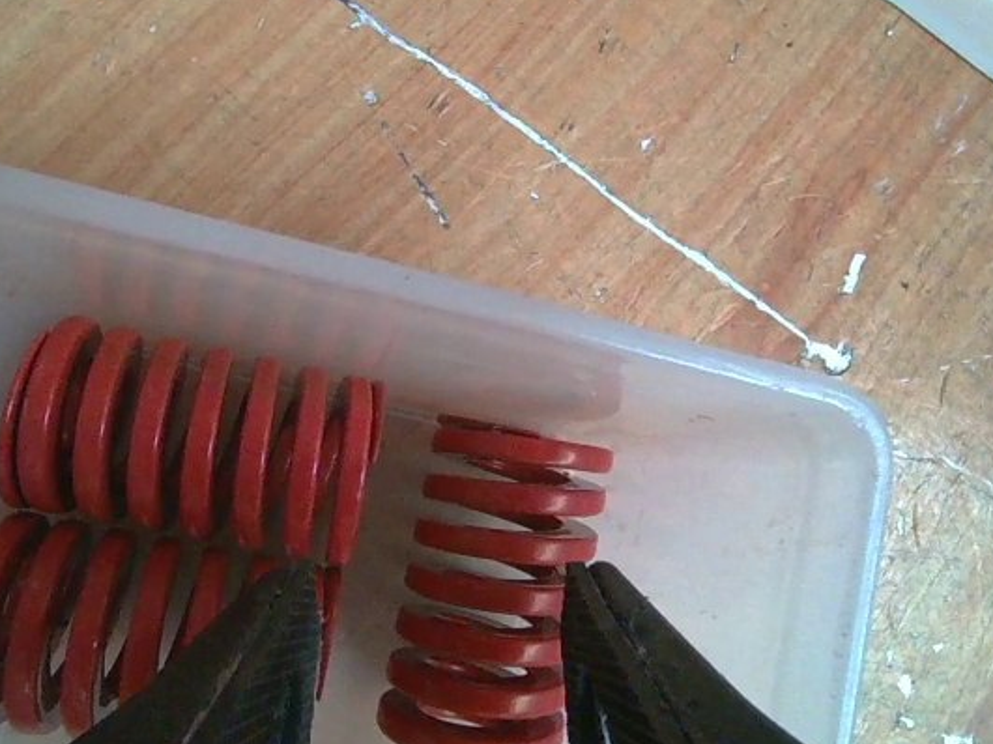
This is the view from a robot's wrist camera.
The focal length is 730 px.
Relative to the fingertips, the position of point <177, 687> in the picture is lower.
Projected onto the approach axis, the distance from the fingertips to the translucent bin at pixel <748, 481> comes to 0.051 m.
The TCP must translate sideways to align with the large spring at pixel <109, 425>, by 0.044 m left.
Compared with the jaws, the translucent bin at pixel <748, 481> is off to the right.
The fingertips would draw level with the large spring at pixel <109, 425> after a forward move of 0.010 m.
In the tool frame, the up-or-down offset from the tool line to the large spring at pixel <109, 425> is 0.020 m up.
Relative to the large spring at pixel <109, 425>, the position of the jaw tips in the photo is lower.
